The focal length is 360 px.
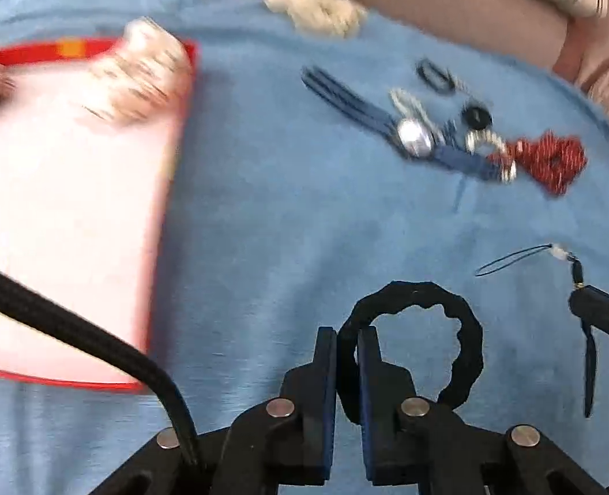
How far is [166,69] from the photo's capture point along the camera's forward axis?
0.688ft

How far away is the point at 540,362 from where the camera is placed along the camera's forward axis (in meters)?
0.22

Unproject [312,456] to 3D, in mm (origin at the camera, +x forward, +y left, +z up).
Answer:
(65, 0, -43)

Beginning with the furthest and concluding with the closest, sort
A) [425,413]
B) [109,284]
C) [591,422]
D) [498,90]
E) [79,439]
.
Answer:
[498,90]
[591,422]
[109,284]
[79,439]
[425,413]

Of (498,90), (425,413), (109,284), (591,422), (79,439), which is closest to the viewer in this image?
(425,413)

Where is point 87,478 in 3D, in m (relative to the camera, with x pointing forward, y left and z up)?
(0.121, 0.110, -0.110)

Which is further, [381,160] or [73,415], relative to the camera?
[381,160]

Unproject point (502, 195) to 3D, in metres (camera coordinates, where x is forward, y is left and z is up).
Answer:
(0.308, -0.194, 0.052)

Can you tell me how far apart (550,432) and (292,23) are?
1.561 feet

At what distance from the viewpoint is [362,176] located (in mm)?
262

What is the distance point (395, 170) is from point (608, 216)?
351mm

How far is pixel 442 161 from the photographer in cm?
30.3

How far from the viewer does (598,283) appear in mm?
280

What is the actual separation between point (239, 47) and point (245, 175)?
6.61 inches

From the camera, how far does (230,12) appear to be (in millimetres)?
352

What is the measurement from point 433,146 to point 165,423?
0.30 m

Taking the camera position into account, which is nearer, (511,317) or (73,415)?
(73,415)

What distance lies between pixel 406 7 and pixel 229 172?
503 millimetres

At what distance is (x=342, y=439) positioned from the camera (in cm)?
16.3

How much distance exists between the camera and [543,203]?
324 mm

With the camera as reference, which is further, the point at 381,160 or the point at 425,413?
the point at 381,160

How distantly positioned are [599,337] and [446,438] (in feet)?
1.03

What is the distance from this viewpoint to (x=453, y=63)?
17.71 inches
